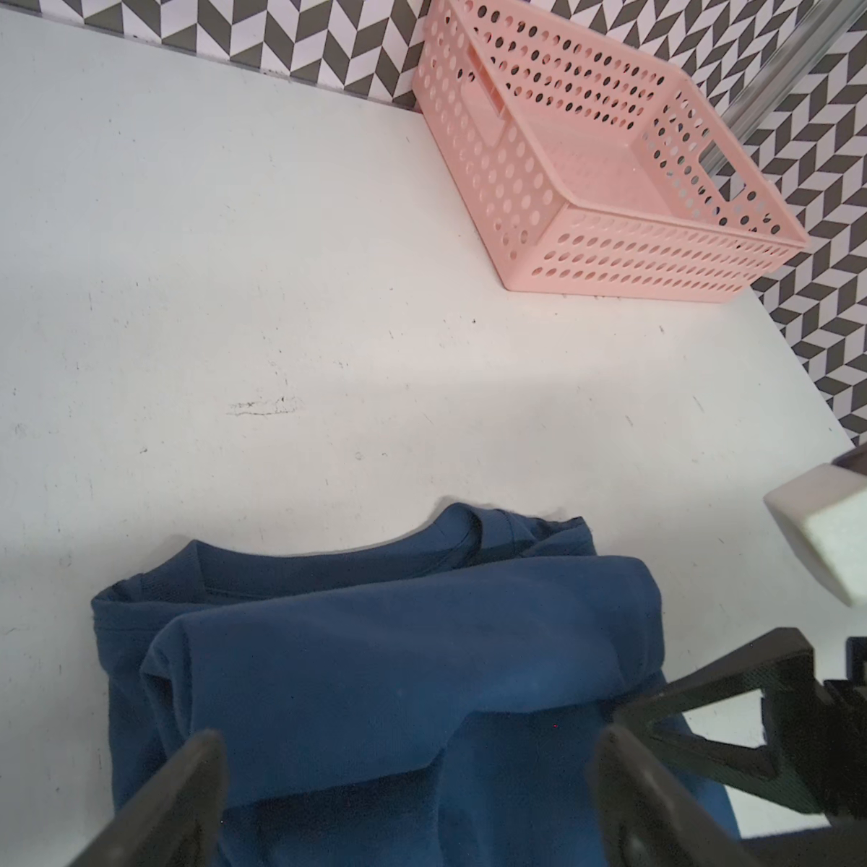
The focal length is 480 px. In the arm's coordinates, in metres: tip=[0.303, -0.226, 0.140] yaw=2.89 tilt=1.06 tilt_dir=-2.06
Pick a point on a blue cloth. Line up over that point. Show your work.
Blue cloth: pixel (409, 678)
Spot straight below the gripper: (283, 746)
Gap right in the image ≈ 0.042 m
Gap up in the image ≈ 0.020 m
Image right, in the arm's axes = (cos(yaw), sin(yaw)) = (cos(2.89), sin(2.89)) = (-0.969, 0.249)
Image up, in the arm's axes = (-sin(yaw), cos(yaw)) = (-0.249, -0.969)
Move = gap right × image right + gap up × image up = 0.042 × (-0.969, 0.249) + 0.020 × (-0.249, -0.969) = (-0.046, -0.009) m
Goal = tip + move = (0.303, -0.226) + (-0.046, -0.009) = (0.257, -0.235) m
Length of the move = √((-0.046)² + (-0.009)²) = 0.047 m
Lined up before moving (within 0.02 m)? 0.047 ≥ 0.02, so no
